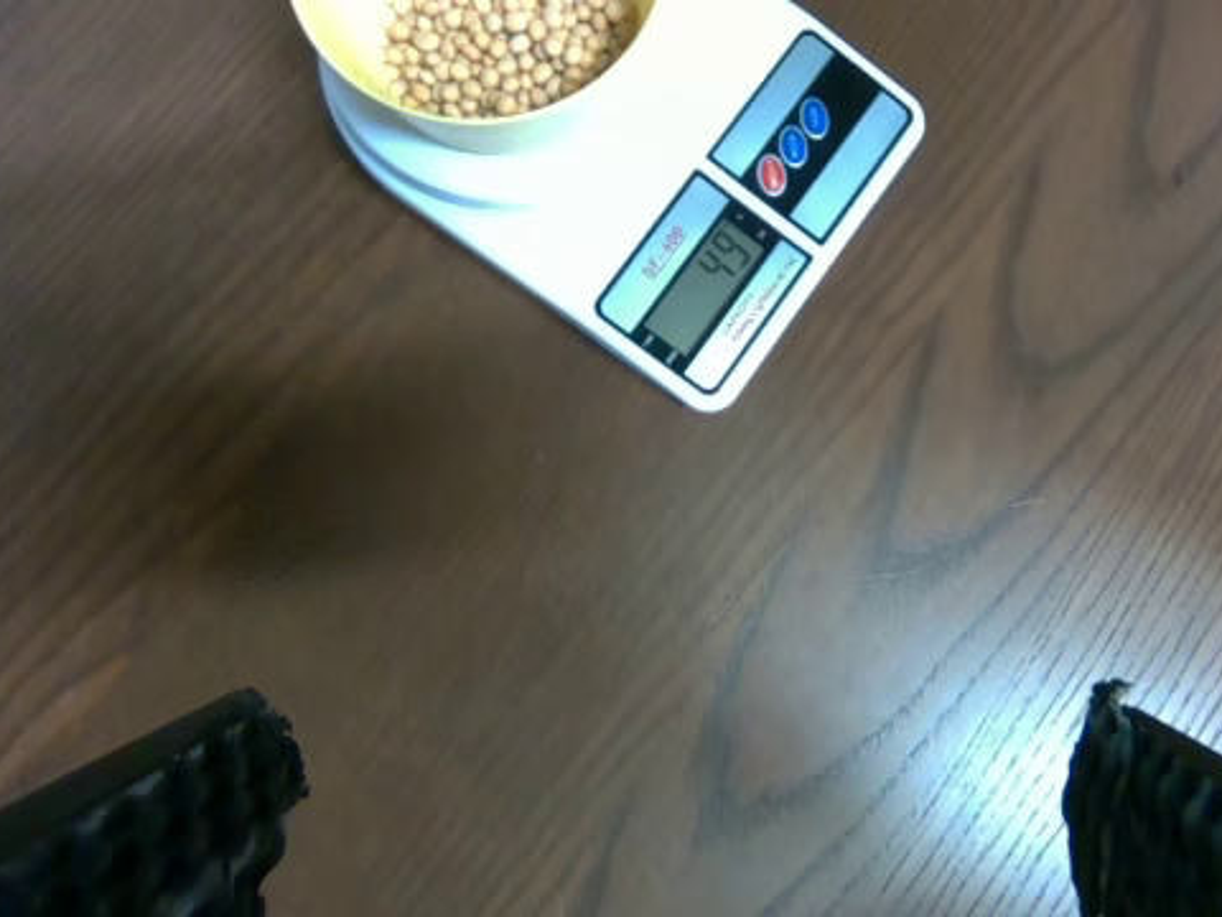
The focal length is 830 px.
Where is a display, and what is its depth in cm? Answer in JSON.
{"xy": [729, 253], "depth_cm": 31.2}
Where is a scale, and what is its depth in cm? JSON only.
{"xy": [673, 217], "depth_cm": 31.0}
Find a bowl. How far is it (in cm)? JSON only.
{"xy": [344, 52], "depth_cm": 26.1}
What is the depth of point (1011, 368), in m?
0.330
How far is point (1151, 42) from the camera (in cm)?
35.0
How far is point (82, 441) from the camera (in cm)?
31.3
